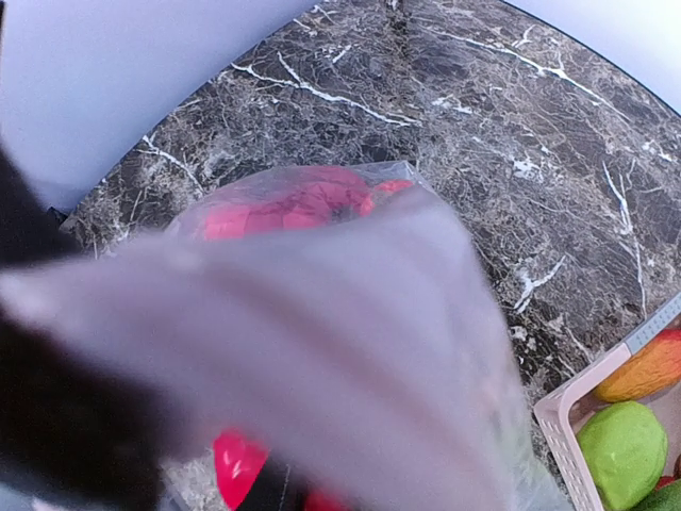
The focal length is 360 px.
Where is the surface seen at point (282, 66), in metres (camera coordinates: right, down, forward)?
(-0.063, -0.248, 0.430)

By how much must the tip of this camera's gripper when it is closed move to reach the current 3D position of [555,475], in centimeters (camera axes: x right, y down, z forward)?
(18.2, 12.5, 12.6)

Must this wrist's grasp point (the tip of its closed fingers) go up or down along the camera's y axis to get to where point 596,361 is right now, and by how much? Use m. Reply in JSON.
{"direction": "down", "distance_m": 0.034}

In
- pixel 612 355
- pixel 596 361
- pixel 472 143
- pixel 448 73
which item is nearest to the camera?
pixel 612 355

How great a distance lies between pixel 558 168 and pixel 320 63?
0.306 meters

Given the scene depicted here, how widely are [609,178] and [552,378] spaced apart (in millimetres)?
209

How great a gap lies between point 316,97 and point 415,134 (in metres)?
0.128

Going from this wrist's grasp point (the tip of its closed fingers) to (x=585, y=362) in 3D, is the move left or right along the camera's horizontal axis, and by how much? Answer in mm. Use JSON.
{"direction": "right", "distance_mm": 213}

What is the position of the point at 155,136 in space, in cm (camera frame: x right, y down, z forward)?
(-23.8, -16.2, 44.0)

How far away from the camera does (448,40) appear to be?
0.389 metres

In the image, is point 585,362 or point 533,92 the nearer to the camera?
point 585,362

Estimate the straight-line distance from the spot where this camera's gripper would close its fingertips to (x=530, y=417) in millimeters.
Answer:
231

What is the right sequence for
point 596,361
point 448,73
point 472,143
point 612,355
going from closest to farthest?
1. point 612,355
2. point 596,361
3. point 472,143
4. point 448,73

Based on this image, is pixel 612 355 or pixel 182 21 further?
pixel 182 21

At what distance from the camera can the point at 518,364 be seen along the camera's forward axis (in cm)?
25.9

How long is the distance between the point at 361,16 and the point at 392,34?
0.067 metres

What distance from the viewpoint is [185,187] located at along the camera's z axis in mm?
393

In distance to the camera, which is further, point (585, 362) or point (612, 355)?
point (585, 362)

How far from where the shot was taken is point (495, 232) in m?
0.300

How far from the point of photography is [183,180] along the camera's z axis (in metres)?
0.398

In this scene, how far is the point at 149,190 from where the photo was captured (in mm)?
407

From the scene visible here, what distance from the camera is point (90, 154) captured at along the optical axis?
0.438 m

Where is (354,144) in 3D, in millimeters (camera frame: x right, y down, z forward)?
(25, -115, 361)

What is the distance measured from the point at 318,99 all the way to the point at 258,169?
110mm

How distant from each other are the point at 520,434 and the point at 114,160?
23.64 inches

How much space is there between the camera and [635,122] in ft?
0.983

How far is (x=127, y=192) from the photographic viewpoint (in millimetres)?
416
